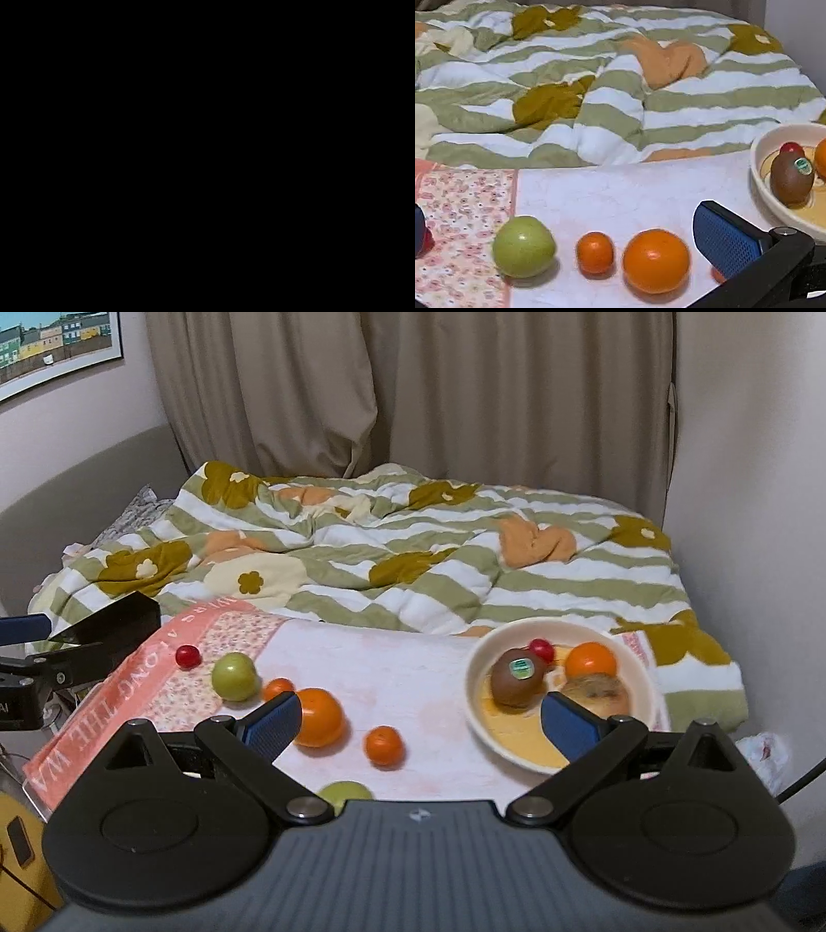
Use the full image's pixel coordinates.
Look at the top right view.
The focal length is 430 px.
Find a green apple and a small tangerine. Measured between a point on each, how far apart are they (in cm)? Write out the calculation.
Green apple: at (524, 247), depth ≈ 34.4 cm
Small tangerine: at (594, 251), depth ≈ 35.4 cm
Difference in the image plane ≈ 6.0 cm
Depth difference = 35.4 − 34.4 = 1.0 cm
Total distance = √(difference in the image plane² + depth difference²) = √(6.0² + 1.0²) = 6.1 cm
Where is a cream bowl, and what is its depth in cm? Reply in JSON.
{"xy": [757, 160], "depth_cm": 45.5}
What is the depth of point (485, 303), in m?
0.338
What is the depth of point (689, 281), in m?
0.354
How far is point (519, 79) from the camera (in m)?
1.022
